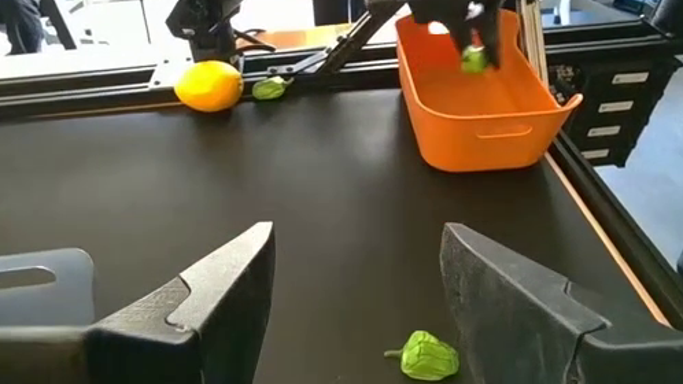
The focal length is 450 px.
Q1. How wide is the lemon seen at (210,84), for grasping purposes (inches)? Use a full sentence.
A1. Measured across, the lemon seen at (210,84) comes to 3.0 in.

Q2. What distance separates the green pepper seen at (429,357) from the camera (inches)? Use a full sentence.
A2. Relative to the camera, the green pepper seen at (429,357) sits at a depth of 11.1 in.

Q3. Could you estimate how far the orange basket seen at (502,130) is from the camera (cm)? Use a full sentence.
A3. Measured from the camera, the orange basket seen at (502,130) is 38.2 cm away.

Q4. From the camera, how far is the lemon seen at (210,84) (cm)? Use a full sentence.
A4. The distance between the lens and the lemon seen at (210,84) is 49.9 cm.

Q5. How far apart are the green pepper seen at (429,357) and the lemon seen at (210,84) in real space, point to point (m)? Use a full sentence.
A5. A straight line from the green pepper seen at (429,357) to the lemon seen at (210,84) would be 0.361 m long.

